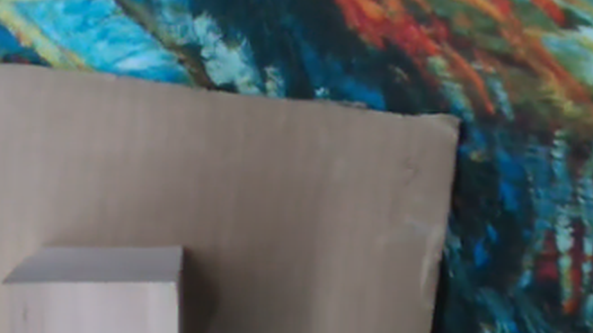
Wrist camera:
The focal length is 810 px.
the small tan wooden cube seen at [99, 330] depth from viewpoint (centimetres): 26.5
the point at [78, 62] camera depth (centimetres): 31.7
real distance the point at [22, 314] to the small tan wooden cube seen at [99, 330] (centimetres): 2.6
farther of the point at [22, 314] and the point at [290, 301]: point at [290, 301]
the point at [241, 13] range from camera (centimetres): 32.1
